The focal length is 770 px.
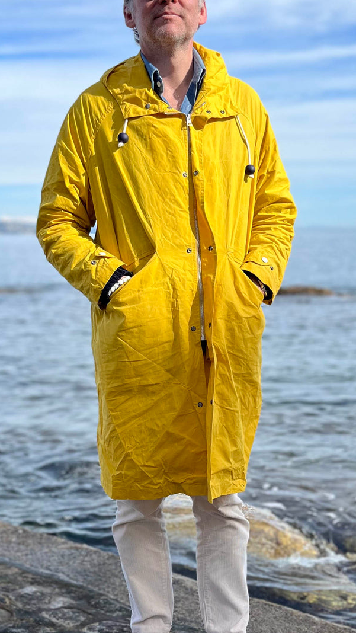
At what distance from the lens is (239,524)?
2842 millimetres

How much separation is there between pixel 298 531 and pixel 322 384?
616 cm

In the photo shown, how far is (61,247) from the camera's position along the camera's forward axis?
2.81 meters

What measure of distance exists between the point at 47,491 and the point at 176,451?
3949 mm

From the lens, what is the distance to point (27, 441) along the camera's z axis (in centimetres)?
811

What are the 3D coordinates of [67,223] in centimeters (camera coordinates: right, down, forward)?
(-42, -35, 291)

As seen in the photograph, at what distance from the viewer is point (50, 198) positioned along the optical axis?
115 inches

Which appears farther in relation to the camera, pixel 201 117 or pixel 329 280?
pixel 329 280

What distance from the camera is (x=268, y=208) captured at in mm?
3019

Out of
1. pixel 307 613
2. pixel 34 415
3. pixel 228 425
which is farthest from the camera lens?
pixel 34 415

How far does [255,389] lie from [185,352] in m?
0.32

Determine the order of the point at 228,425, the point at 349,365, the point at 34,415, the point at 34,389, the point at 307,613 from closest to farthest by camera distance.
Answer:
1. the point at 228,425
2. the point at 307,613
3. the point at 34,415
4. the point at 34,389
5. the point at 349,365

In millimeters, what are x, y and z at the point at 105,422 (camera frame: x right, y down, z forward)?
(-269, 396, 2849)

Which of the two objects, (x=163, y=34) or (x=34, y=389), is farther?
(x=34, y=389)

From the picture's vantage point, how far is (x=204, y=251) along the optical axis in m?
2.74

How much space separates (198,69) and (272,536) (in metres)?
3.36

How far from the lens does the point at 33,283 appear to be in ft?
119

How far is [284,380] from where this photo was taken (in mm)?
11699

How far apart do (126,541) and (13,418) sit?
652 centimetres

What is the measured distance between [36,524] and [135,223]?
3.57 meters

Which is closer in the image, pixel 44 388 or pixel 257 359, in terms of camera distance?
pixel 257 359

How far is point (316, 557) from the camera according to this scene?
501 cm

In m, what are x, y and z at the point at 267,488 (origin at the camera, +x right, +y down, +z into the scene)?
(0.74, 1.43, 6.34)
